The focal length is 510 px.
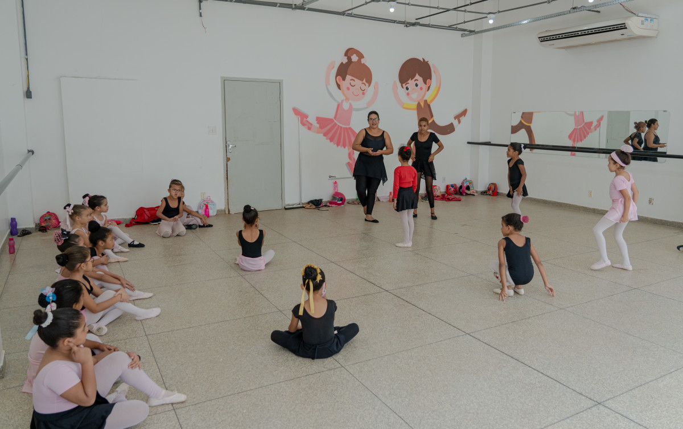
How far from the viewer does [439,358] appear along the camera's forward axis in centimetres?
336

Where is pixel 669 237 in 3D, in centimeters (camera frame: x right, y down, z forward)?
(442, 31, 685)

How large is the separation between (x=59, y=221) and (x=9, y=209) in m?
0.63

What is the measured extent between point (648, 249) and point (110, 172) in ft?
24.3

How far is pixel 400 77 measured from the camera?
984 cm

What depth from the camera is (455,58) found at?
1045 cm

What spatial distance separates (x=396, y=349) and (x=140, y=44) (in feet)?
20.8

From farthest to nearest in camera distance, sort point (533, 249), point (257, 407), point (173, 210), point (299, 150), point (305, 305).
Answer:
point (299, 150), point (173, 210), point (533, 249), point (305, 305), point (257, 407)

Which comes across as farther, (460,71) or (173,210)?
(460,71)

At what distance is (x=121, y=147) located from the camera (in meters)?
7.64

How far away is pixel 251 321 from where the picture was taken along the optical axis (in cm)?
398

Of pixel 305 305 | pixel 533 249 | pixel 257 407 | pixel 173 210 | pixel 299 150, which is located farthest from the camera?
pixel 299 150

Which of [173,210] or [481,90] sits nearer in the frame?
[173,210]

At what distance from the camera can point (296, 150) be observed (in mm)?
9062

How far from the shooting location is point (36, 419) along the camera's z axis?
233 cm

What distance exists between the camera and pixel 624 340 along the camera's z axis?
360 cm

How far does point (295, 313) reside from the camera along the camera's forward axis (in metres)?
3.29

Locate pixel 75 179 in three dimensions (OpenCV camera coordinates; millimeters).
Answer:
(-3867, -506, 7414)

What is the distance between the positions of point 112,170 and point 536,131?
24.5 ft

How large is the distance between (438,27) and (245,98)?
4.20 metres

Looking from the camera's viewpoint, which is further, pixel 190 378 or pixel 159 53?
pixel 159 53

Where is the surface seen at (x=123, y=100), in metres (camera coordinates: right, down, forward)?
(-3.24, -1.69, 7.55)

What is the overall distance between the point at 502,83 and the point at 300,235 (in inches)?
231
